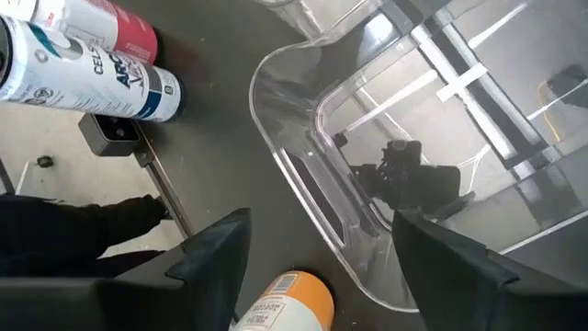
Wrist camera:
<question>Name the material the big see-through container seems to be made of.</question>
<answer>Clear plastic</answer>
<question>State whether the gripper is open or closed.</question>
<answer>The gripper is open.</answer>
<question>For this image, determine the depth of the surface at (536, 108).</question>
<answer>22.2 centimeters</answer>
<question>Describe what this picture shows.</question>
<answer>A gripper's dark jaws are seen above a dark surface holding a clear plastic bin and several cans, with a pale floor visible beyond the edge.</answer>
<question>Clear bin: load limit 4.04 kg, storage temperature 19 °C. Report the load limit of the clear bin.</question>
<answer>The load limit of the clear bin is 4.04 kg.</answer>
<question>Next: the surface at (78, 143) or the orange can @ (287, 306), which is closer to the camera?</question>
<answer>the orange can @ (287, 306)</answer>
